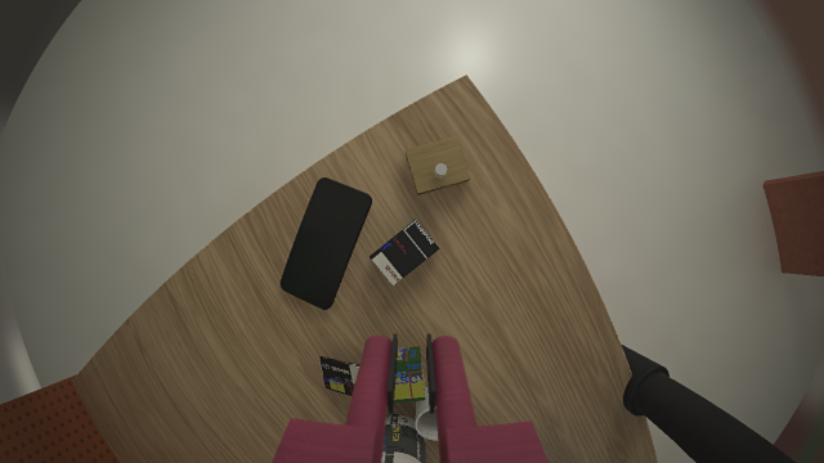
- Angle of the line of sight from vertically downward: 1 deg
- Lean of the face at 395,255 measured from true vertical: 90 deg
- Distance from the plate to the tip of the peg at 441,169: 23 millimeters
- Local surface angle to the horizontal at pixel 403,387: 0 deg
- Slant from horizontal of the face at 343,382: 31 deg
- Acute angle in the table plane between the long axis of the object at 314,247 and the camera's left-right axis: 68 deg
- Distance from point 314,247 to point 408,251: 114 millimeters
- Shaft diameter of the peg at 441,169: 13 millimeters
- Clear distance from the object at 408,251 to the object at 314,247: 22 millimeters
